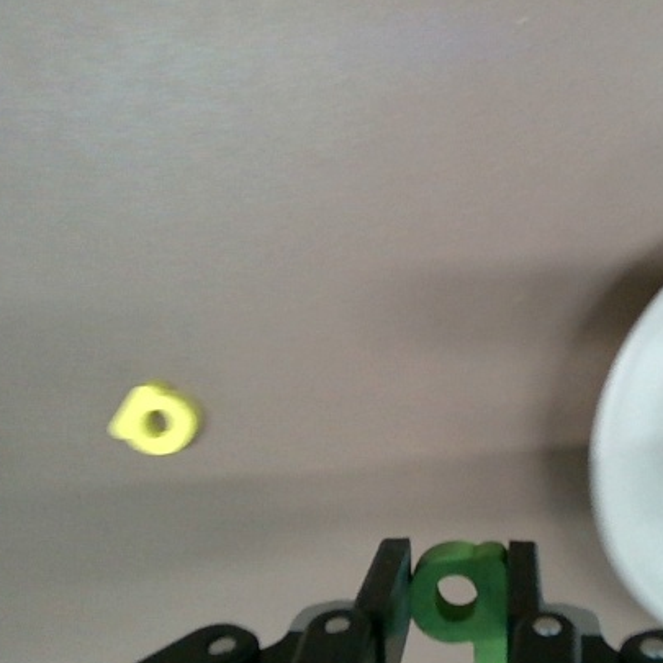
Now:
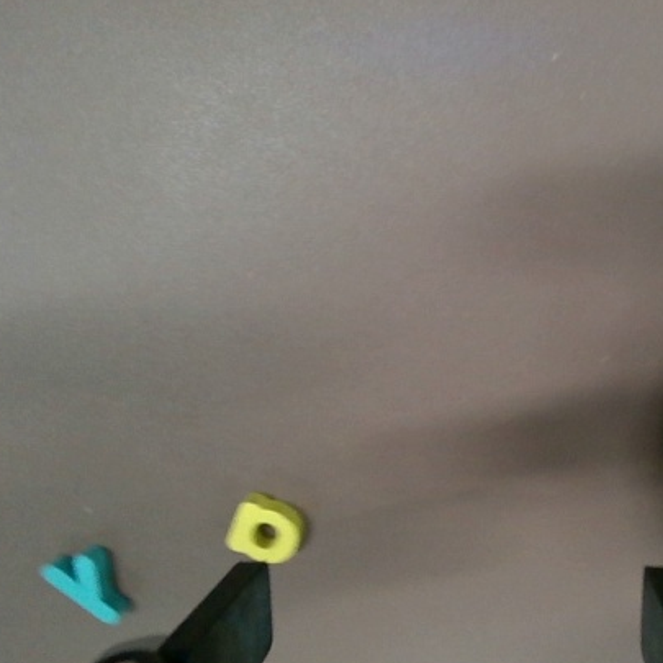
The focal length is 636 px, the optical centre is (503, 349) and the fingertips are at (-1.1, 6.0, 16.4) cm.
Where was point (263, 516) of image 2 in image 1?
[159, 403]
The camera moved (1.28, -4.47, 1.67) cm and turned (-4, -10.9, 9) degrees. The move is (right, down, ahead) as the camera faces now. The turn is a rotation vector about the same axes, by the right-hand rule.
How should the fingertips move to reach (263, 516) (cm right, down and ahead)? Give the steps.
Match in image 1: (159, 403)
Lens distortion: small
Without the rotation = (159, 403) rotated by (4, 10.9, -9) degrees = (311, 396)
Disparity in y = 396 - 516 = -120 px
Pixels from centre = 396 - 349 = 47 px
Depth = (focal length * move down - pixels from centre * move ahead) / disparity = (636 * (-4.47) - 47 * 1.67) / (-120) = (-2842.92 - 78.49) / (-120) = -2921.41 / (-120) = 24.3 cm
Right of the camera = (x - centre x) * depth / focal length = (263 - 503) * 24.3 / 636 = -9.2 cm
Down from the camera = (y - centre y) * depth / focal length = (516 - 349) * 24.3 / 636 = 6.4 cm
Offset = (right, down, depth) - fingertips = (-9.2, 6.4, 24.3) - (-1.1, 6.0, 16.4) = (-8.1, 0.4, 7.9) cm
Between the fingers? no
